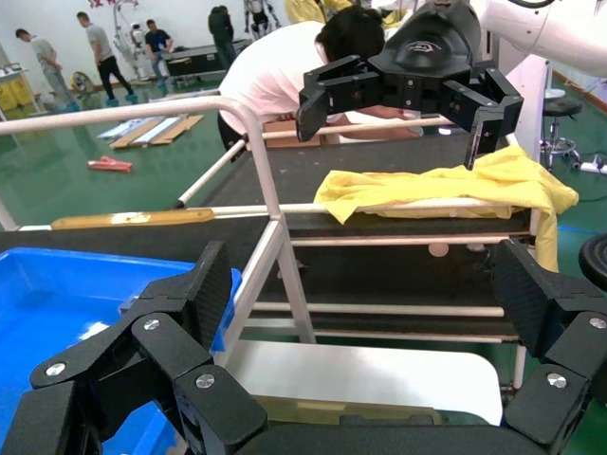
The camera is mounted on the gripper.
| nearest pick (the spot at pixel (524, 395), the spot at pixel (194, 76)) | spot at pixel (524, 395) |
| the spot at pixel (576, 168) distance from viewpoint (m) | 2.777 |
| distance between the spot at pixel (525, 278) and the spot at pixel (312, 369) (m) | 0.685 |
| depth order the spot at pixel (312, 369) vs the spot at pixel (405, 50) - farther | spot at pixel (312, 369) |
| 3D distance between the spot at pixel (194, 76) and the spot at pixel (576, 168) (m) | 4.418 |
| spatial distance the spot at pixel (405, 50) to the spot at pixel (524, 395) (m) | 0.285 |
